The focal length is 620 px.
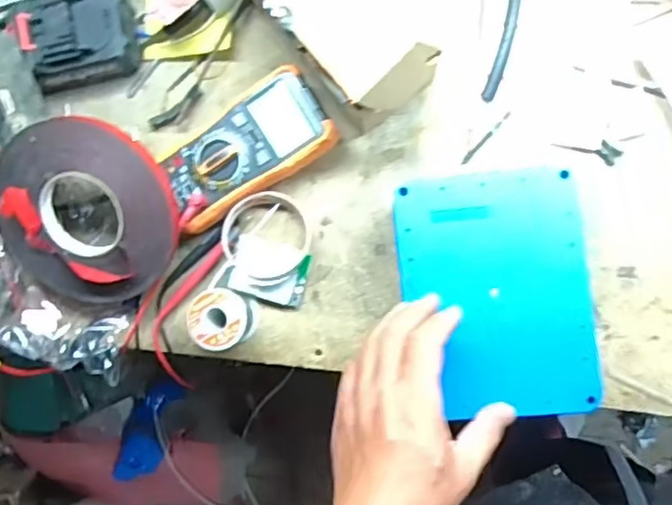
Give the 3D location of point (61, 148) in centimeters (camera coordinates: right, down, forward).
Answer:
(-23.2, -8.8, 52.2)

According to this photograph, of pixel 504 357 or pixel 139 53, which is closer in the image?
pixel 504 357

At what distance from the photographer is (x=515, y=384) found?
48.8cm

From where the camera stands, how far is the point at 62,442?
1248 mm

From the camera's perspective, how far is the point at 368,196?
1.939 ft

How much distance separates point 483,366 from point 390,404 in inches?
4.63

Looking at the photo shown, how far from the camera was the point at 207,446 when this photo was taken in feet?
4.25

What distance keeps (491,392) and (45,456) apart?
3.553ft

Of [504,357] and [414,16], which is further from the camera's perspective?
[414,16]

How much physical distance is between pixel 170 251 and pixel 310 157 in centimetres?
15.0

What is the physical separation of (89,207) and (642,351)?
53.8cm

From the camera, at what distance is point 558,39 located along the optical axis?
1.883 feet

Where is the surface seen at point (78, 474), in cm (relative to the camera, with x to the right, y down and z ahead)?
(-52.7, 45.3, 125.8)

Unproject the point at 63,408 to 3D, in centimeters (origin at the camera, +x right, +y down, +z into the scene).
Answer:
(-54.9, 31.3, 123.8)

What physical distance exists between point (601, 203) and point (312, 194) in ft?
0.87

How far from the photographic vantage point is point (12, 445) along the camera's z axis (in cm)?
128.9

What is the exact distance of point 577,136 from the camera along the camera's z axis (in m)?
0.57

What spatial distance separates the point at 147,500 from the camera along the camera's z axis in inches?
49.80

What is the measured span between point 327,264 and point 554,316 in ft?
0.70

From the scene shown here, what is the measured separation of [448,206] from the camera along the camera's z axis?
19.97 inches

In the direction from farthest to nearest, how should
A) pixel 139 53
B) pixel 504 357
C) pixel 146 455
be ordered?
pixel 146 455 > pixel 139 53 > pixel 504 357

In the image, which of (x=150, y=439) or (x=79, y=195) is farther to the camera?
(x=150, y=439)

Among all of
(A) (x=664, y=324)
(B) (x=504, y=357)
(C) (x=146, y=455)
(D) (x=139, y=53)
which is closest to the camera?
(B) (x=504, y=357)
